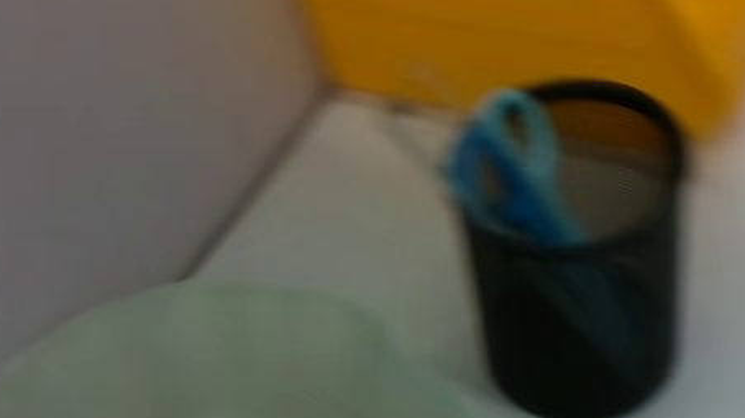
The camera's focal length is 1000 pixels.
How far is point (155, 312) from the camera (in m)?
0.41
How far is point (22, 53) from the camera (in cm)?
37.5
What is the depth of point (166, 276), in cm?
47.9
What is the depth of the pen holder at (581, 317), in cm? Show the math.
Physical size: about 7.0 cm
Edges: (468, 246), (676, 256)
Size in pixels = sqrt((676 - 468)^2 + (256 - 246)^2) = 208 px
Distance from the camera = focal length * physical size / size in pixels = 1000 * 7.0 / 208 = 33.7 cm
